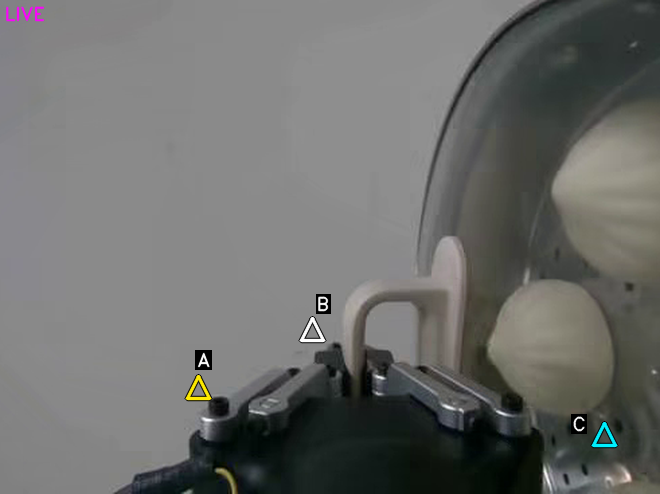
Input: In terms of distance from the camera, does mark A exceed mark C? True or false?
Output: true
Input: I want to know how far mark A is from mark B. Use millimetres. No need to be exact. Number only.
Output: 141
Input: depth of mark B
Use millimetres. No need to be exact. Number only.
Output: 485
